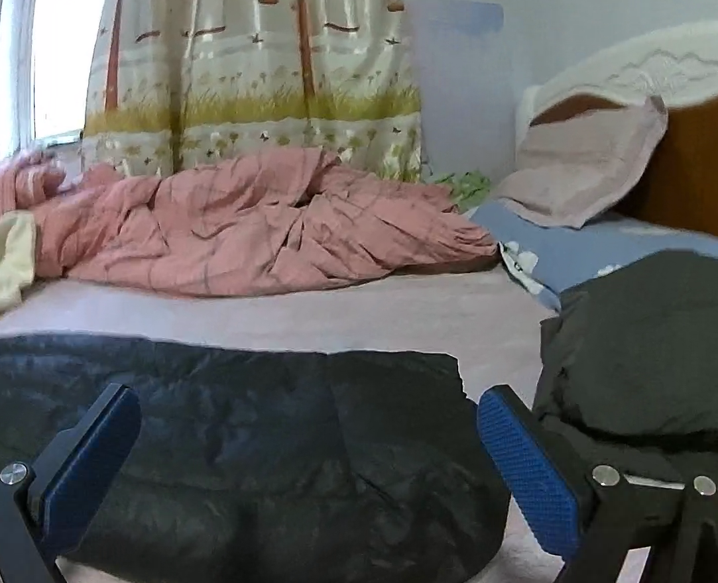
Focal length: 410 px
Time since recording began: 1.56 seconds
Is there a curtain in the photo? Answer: Yes, a patterned curtain hangs at the back.
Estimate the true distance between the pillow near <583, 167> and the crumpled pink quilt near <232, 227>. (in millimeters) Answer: 761
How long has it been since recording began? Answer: 1.56 seconds
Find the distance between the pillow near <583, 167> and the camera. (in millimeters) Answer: 787
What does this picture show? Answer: It shows a bed with rumpled bedding and dark fabric items on it, seen from behind a gripper, with a patterned curtain in the background.
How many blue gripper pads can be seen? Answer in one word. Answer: Two
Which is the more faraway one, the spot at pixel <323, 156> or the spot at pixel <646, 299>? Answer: spot at pixel <323, 156>
